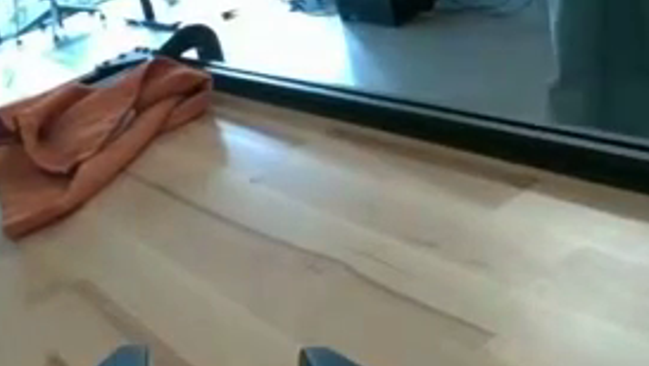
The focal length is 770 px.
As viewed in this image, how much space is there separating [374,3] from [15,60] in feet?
6.503

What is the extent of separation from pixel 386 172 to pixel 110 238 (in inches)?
7.33

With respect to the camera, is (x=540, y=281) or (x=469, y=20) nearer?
(x=540, y=281)

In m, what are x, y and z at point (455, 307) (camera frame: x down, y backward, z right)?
(0.060, -0.380, 0.060)

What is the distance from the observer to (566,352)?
344 millimetres

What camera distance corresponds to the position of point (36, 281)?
0.467 meters

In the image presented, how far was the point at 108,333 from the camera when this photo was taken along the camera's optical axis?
0.403 m

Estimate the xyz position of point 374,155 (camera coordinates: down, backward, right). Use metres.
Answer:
(-0.018, -0.541, 0.031)

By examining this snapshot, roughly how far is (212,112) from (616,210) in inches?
13.77

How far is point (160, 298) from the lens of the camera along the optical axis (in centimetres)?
42.7

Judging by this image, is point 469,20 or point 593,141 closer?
point 593,141

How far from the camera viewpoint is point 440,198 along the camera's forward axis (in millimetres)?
474

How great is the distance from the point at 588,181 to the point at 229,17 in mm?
4341

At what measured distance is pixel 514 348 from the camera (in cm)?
35.1

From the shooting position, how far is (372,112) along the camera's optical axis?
590 mm

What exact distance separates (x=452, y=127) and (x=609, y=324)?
0.683ft

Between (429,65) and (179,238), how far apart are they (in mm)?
2944

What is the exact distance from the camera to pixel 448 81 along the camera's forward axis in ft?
10.345

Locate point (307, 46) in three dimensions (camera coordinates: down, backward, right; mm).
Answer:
(-657, -3865, -97)

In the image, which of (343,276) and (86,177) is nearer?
(343,276)

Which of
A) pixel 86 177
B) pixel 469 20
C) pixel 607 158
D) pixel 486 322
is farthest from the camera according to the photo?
pixel 469 20

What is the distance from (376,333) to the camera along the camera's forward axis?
37.2cm

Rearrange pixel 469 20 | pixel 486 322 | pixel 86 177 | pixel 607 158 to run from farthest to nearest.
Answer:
pixel 469 20, pixel 86 177, pixel 607 158, pixel 486 322
